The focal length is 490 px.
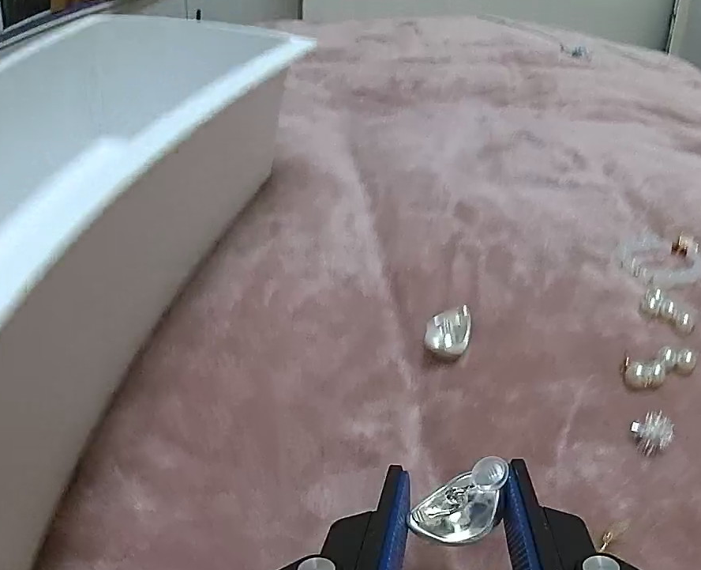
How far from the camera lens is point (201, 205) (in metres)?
0.224

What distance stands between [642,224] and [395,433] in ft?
0.823

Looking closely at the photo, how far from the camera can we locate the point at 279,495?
0.157m

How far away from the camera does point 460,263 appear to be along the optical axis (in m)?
0.260

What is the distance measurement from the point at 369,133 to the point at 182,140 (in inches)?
9.39

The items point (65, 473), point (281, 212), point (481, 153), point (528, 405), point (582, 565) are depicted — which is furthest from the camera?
point (481, 153)

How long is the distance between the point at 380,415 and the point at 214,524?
0.078m

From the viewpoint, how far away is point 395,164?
1.122 ft

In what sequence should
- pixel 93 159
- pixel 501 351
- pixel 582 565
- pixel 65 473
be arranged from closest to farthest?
pixel 582 565 → pixel 65 473 → pixel 501 351 → pixel 93 159

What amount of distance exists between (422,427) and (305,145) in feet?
0.802

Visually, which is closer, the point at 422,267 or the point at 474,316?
the point at 474,316

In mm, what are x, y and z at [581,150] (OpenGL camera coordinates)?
(198, 126, -386)

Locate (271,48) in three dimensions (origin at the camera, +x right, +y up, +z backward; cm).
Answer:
(-5.3, 14.1, -26.5)

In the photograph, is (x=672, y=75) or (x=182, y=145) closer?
(x=182, y=145)

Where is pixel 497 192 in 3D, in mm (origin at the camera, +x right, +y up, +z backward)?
(98, 65, -317)

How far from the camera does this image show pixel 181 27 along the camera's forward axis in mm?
268

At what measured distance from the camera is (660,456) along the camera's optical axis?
174 mm

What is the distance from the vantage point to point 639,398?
19.7 cm

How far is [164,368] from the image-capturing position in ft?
0.649

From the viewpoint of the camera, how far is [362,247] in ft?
0.879

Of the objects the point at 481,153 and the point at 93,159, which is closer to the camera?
the point at 93,159

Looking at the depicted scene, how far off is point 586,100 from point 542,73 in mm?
72

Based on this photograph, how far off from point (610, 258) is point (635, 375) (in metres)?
0.094
